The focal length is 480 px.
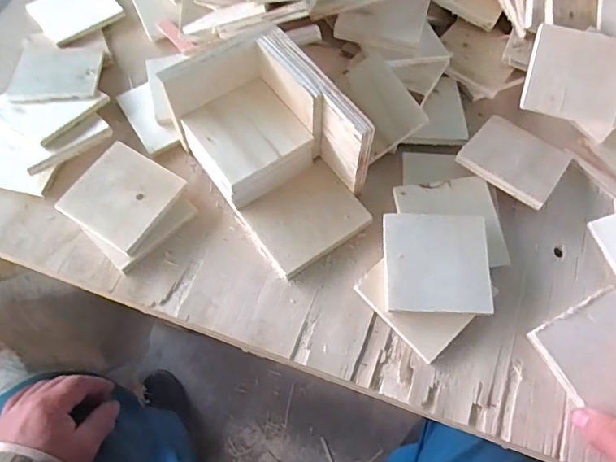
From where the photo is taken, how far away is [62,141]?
51.2cm

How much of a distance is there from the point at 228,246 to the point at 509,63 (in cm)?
38.1

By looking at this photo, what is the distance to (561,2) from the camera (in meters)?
0.53

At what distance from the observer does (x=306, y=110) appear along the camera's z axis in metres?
0.45

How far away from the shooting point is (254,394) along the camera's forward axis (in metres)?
1.02

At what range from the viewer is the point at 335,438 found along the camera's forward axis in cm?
98.1

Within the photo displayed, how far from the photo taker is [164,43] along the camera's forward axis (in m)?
0.62

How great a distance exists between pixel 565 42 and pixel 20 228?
602 millimetres

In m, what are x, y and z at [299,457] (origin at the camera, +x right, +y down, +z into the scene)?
(-0.017, 0.454, 0.963)

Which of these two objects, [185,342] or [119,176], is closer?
[119,176]

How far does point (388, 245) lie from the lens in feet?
1.47

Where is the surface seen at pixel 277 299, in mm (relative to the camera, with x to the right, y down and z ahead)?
(-29, 64, 451)

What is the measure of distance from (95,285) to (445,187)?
1.181 feet

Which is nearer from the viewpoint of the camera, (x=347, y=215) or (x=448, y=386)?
(x=448, y=386)

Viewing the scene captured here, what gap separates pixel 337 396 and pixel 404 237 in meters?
0.66

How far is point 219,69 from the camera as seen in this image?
18.27 inches

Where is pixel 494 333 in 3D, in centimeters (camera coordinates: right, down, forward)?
(16.8, 9.3, 43.3)

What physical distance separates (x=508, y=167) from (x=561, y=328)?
0.16m

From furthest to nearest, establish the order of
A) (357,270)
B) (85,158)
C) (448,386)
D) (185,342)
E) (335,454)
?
(185,342) → (335,454) → (85,158) → (357,270) → (448,386)

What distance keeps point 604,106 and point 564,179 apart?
84 millimetres

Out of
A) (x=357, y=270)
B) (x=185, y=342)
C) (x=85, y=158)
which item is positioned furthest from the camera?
(x=185, y=342)

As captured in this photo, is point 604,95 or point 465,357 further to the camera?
point 604,95

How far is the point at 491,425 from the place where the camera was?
1.306ft
